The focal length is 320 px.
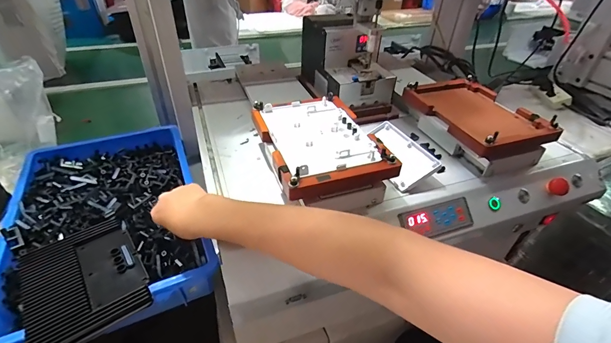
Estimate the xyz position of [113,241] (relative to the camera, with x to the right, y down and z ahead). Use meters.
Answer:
(-0.283, 0.104, 0.476)

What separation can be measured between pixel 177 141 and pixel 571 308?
2.223ft

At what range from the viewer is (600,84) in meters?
0.96

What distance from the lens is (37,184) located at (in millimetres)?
573

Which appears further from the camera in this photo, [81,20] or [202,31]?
[81,20]

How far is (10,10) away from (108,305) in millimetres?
1102

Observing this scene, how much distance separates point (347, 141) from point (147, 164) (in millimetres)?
425

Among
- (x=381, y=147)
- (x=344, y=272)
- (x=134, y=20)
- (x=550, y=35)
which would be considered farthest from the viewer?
(x=550, y=35)

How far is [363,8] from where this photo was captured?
1.790ft

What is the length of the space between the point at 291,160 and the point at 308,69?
0.36m

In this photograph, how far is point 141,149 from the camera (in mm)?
719

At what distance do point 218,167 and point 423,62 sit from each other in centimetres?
64.8

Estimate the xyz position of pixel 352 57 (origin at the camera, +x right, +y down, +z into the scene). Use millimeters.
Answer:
(93, -227, 640)

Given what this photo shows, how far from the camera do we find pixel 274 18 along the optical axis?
1.71 meters

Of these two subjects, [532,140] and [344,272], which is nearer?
[344,272]

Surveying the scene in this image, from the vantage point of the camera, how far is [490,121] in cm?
56.1

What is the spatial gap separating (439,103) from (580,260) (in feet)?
1.42

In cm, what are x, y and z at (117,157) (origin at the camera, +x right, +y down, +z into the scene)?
(-40.3, -2.9, 69.0)

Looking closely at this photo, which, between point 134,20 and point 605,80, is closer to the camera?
point 134,20

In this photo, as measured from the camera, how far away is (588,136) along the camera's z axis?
2.803 ft

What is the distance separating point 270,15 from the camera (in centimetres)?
171.8

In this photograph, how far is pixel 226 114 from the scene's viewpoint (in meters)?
0.64

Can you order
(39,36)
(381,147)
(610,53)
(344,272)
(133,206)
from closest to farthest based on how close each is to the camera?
(344,272), (381,147), (133,206), (610,53), (39,36)
